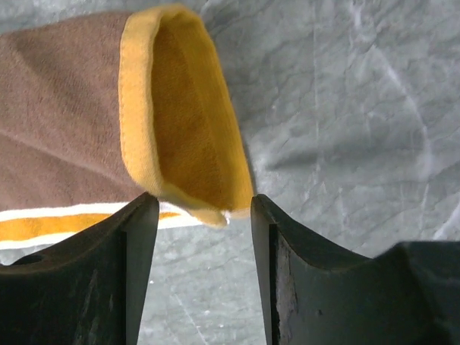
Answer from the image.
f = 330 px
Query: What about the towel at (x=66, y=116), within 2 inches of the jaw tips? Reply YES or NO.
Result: NO
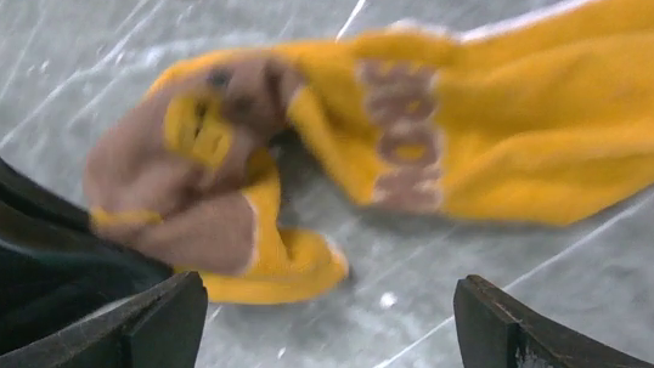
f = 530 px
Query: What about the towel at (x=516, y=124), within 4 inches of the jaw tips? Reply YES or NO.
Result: NO
